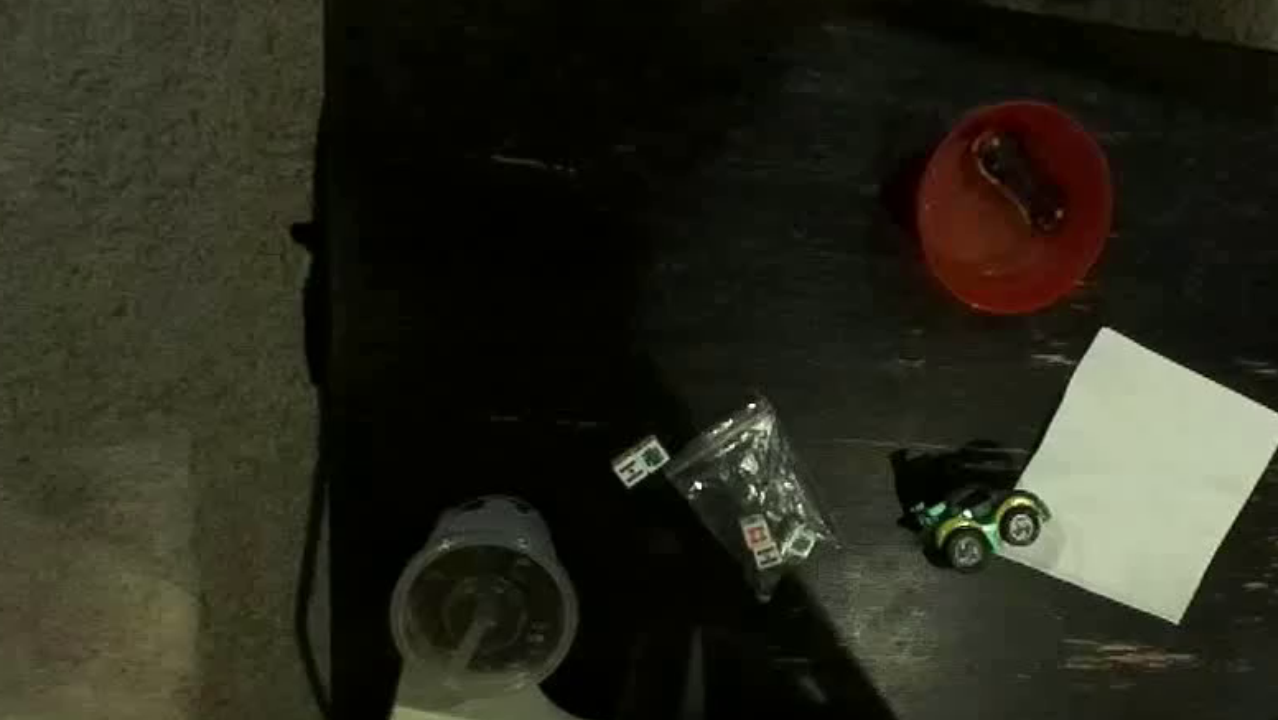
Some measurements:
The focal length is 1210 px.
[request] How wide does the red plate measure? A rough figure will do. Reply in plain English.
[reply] Just about 12 centimetres.
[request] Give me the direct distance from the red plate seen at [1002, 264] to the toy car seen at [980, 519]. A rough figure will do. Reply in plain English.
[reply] That's roughly 16 centimetres.
